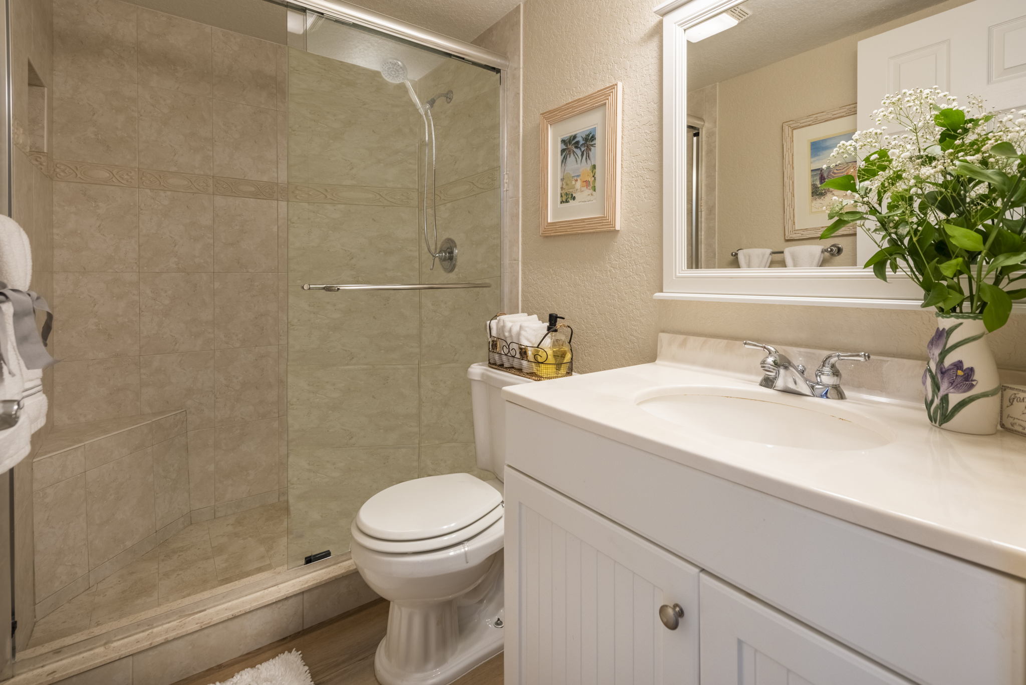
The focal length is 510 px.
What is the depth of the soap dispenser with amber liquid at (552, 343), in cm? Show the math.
Opposite edges: (552, 313), (552, 378)
Physical span ≈ 19.6 cm
Apparent span = 378 − 313 = 65 px
Depth = focal length × physical span / apparent span = 510 × 19.6 / 65 = 153.8 cm
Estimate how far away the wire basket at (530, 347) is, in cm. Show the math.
Opposite edges: (488, 348), (572, 348)
Physical span ≈ 25.4 cm
Apparent span = 572 − 488 = 84 px
Depth = focal length × physical span / apparent span = 510 × 25.4 / 84 = 154.2 cm
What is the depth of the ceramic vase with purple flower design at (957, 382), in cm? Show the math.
Opposite edges: (965, 316), (961, 433)
Physical span ≈ 17.5 cm
Apparent span = √((965 − 961)² + (433 − 316)²) = 117 px
Depth = focal length × physical span / apparent span = 510 × 17.5 / 117 = 76.3 cm
